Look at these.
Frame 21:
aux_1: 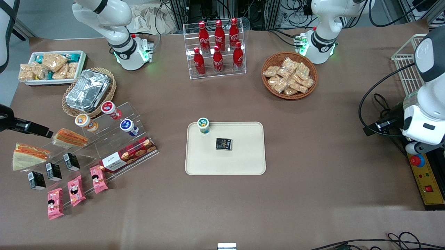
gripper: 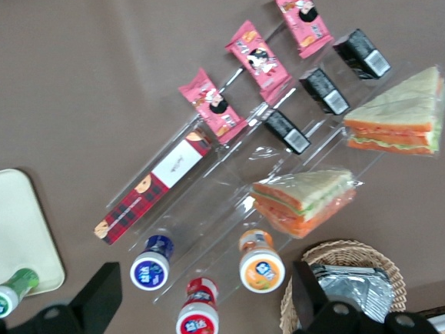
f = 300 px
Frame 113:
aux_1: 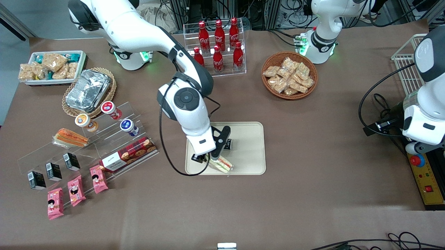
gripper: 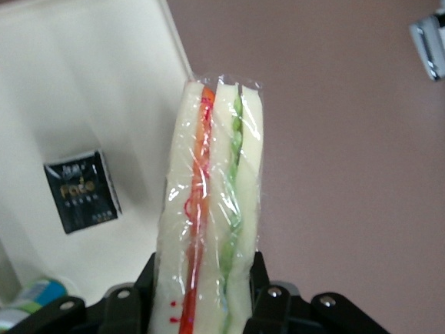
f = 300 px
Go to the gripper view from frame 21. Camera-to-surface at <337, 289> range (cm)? 54.9cm, roughly.
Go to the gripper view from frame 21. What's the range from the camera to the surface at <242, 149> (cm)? About 56.8cm.
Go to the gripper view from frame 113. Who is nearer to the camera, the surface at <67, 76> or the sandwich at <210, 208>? The nearer one is the sandwich at <210, 208>.
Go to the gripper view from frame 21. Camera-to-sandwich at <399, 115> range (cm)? Depth: 33.2cm.
